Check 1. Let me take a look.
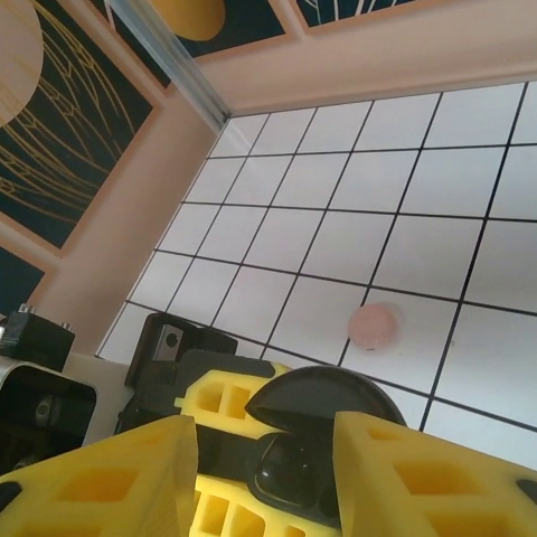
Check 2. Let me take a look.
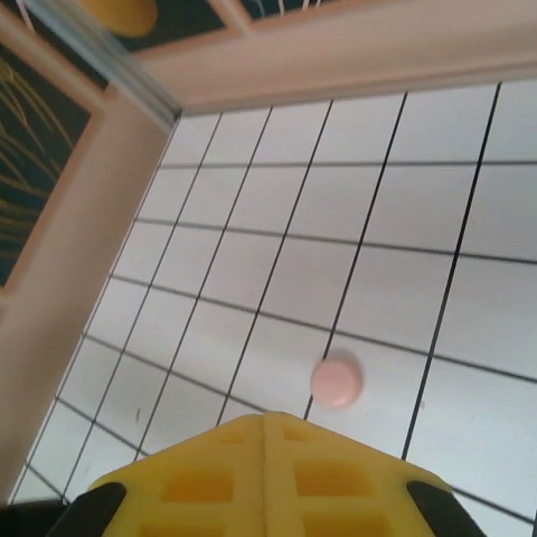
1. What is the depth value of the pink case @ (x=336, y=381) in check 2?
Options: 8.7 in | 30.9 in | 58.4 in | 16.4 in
16.4 in
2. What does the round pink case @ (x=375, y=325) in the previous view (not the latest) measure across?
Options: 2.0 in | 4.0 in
2.0 in
